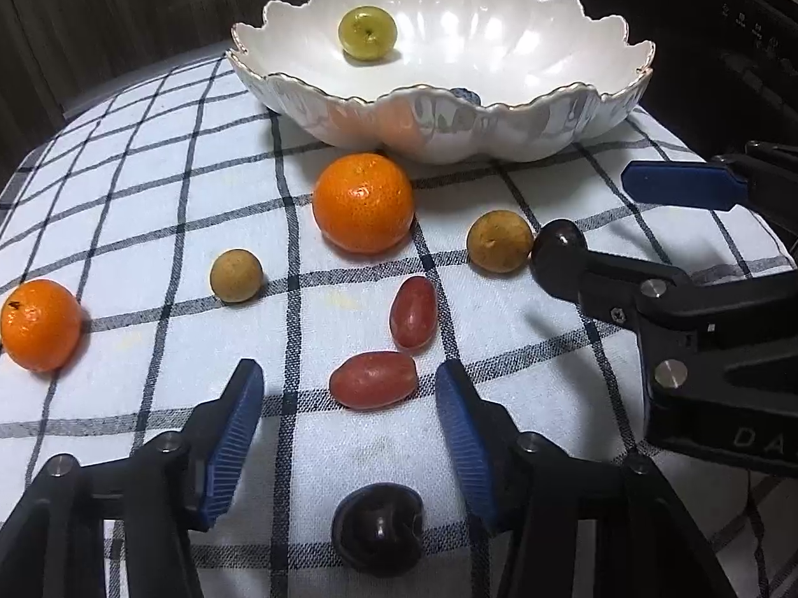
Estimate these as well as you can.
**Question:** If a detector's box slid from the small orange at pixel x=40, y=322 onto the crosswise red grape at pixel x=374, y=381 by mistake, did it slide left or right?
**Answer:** right

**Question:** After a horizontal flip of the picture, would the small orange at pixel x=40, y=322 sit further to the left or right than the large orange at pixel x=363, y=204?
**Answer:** right

